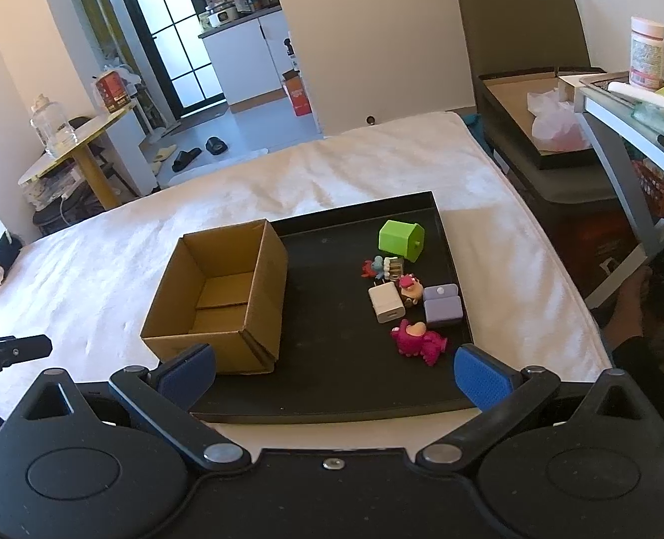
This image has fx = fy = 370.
**Quick one: depth of point column 153, row 10, in centimetres? Round it.**
~254 cm.

**Report the point-to-point distance between point column 217, row 270 and point column 166, row 148. Measure in centimetres. Round it.**
~263 cm.

**What's the straight distance from point column 343, row 42 over to point column 311, row 365, in centimetres? Round it.**
~159 cm.

**Work out whether point column 166, row 148 or point column 343, row 42 is the more distant one.**
Point column 166, row 148.

**Depth to point column 268, row 307, please. Measure in centimetres. Round it.**
~46 cm.

**Let me know the depth of point column 444, row 209. Measure in centimetres. Round it.**
~60 cm.

**How far does point column 311, row 365 lie from the point of view of this shot, in centimetres? Round it.**
~46 cm.

**Need depth of point column 217, row 270 from the camera. Measure in centimetres. Round it.**
~59 cm.

